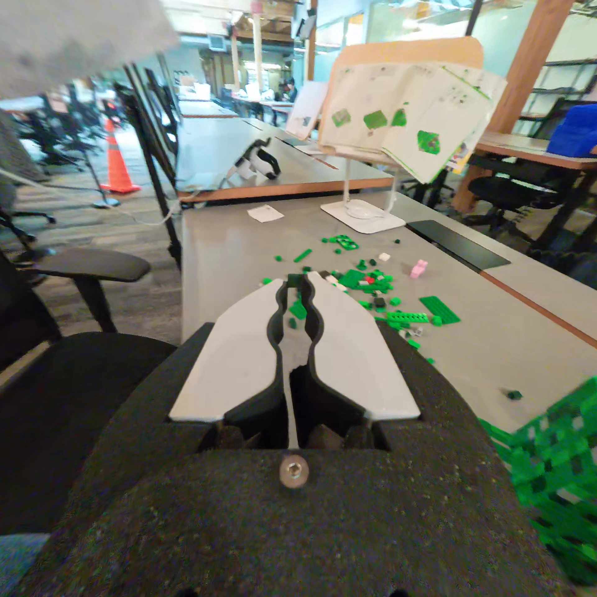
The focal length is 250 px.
the white stand @ (363, 215) z-depth	0.73 meters
the open instruction booklet @ (404, 119) depth estimate	0.54 meters
extra camera distance the black office chair @ (80, 371) compared to the small dark green brick @ (294, 279)	0.46 meters
farther from lens, pixel (571, 90) or the green built model @ (555, 458)	Pixel (571, 90)
pixel (548, 118) distance from viewpoint	1.91 meters
